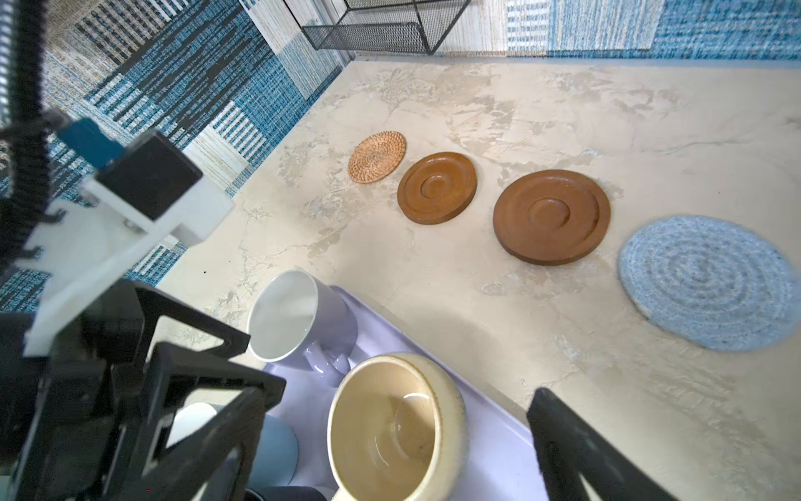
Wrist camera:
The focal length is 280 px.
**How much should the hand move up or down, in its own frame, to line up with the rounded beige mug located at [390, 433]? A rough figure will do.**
Shift 17cm down to line up.

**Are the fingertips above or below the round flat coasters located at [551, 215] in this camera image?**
In the camera image, the fingertips are below the round flat coasters located at [551, 215].

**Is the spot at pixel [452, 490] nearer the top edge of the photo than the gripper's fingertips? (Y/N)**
N.

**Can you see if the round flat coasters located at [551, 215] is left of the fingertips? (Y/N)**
N

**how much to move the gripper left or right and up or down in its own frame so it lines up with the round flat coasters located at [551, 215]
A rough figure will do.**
The gripper should go 17cm right and 2cm down.

